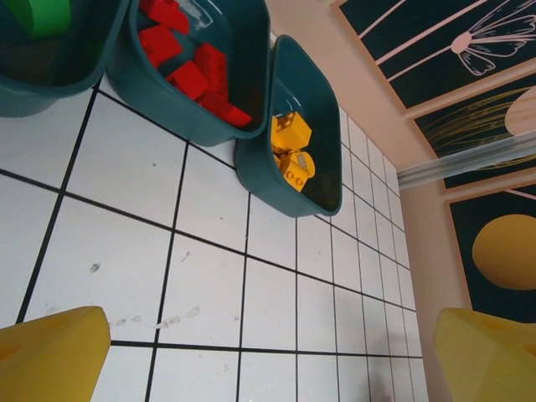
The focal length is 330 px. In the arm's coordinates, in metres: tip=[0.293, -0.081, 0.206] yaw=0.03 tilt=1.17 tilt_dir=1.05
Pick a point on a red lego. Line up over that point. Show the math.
Red lego: pixel (187, 79)
Going straight down, the gripper lands at: (26, 341)
Gap right in the image ≈ 0.061 m
Gap up in the image ≈ 0.244 m
Image right, in the arm's axes = (cos(yaw), sin(yaw)) = (cos(0.03), sin(0.03)) = (1.000, 0.030)
Image up, in the arm's axes = (-sin(yaw), cos(yaw)) = (-0.030, 1.000)
Move = gap right × image right + gap up × image up = 0.061 × (1.000, 0.030) + 0.244 × (-0.030, 1.000) = (0.054, 0.246) m
Goal = tip + move = (0.293, -0.081) + (0.054, 0.246) = (0.347, 0.165) m
Distance to move = √(0.054² + 0.246²) = 0.252 m
Lined up already (within 0.02 m)? 0.252 ≥ 0.02, so no
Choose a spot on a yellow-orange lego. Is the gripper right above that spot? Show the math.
Yellow-orange lego: pixel (296, 167)
Going straight down, the gripper lands at: (26, 341)
Gap right in the image ≈ 0.237 m
Gap up in the image ≈ 0.221 m
Image right, in the arm's axes = (cos(yaw), sin(yaw)) = (cos(0.03), sin(0.03)) = (1.000, 0.030)
Image up, in the arm's axes = (-sin(yaw), cos(yaw)) = (-0.030, 1.000)
Move = gap right × image right + gap up × image up = 0.237 × (1.000, 0.030) + 0.221 × (-0.030, 1.000) = (0.230, 0.228) m
Goal = tip + move = (0.293, -0.081) + (0.230, 0.228) = (0.523, 0.147) m
Distance to move = √(0.230² + 0.228²) = 0.324 m
Lined up (within 0.02 m)? 0.324 ≥ 0.02, so no
